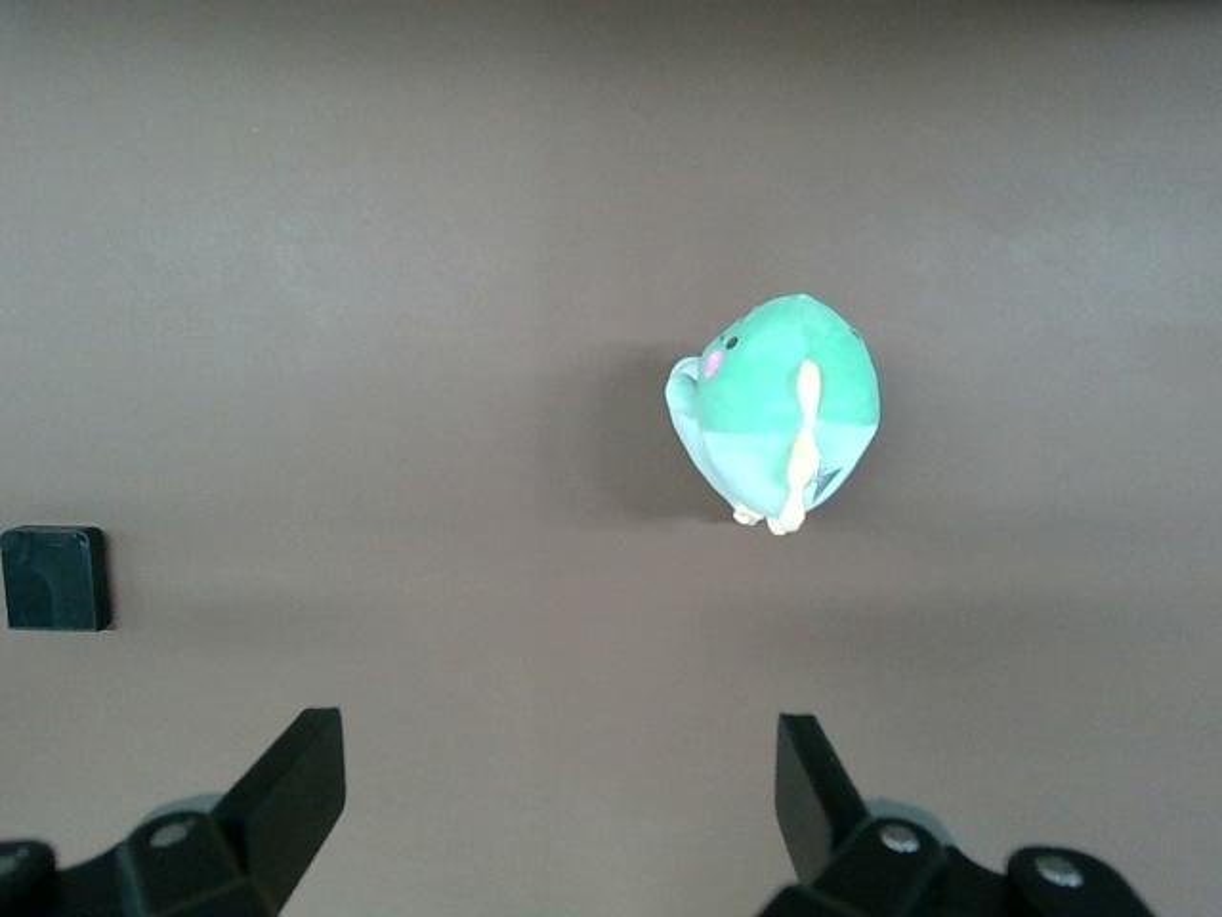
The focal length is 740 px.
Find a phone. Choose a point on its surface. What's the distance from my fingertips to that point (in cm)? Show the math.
Where the fingertips would meet: pixel (567, 730), depth ≈ 16.4 cm
Phone: pixel (54, 579), depth ≈ 58.5 cm
Forward = object depth − fingertip depth = 58.5 − 16.4 = 42.1 cm
Right of the fingertips ≈ -43.8 cm
Down from the fingertips ≈ 3.5 cm
Straight-line distance = √(forward² + right² + down²) = √(42.1² + (-43.8)² + 3.5²) = 60.9 cm
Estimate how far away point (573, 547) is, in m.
0.587
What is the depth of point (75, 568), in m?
0.584
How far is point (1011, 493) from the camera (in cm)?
57.4
